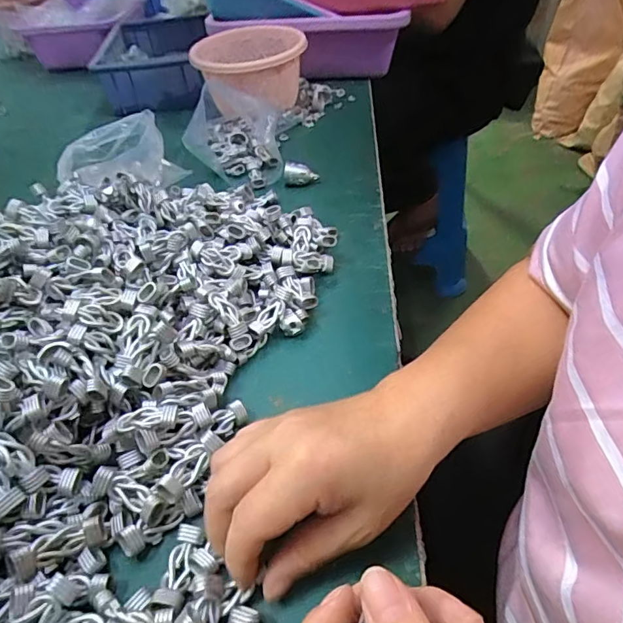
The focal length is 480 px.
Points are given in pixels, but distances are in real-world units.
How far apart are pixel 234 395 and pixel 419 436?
0.147m

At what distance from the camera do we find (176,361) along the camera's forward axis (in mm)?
310

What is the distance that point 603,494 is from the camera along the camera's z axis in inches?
8.12

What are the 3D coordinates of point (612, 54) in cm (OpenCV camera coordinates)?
(102.0, -86.8, 164.8)

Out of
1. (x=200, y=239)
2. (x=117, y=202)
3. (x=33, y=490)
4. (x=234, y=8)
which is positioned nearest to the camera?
(x=33, y=490)

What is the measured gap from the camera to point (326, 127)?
0.636 m

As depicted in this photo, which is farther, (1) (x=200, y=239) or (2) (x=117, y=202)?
(2) (x=117, y=202)

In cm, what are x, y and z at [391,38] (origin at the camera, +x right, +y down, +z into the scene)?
(11.1, -37.6, 67.7)

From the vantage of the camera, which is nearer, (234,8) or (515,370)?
(515,370)

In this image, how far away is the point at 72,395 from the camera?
288mm

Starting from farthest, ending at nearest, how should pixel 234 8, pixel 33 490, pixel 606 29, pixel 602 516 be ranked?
pixel 606 29 > pixel 234 8 > pixel 33 490 > pixel 602 516

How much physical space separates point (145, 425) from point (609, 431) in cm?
24.1

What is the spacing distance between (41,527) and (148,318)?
5.36 inches

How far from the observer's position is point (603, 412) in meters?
0.215

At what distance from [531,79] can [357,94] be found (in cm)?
59.5

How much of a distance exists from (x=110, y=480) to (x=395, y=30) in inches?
26.03

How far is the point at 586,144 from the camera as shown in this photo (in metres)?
1.742

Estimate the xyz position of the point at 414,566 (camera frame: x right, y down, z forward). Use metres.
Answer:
(0.053, 0.133, 0.243)

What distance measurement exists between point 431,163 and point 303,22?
543mm

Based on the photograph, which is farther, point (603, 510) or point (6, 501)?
point (6, 501)

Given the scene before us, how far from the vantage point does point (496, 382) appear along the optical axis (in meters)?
0.273

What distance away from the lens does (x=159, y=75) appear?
0.685 meters

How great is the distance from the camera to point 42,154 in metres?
0.670
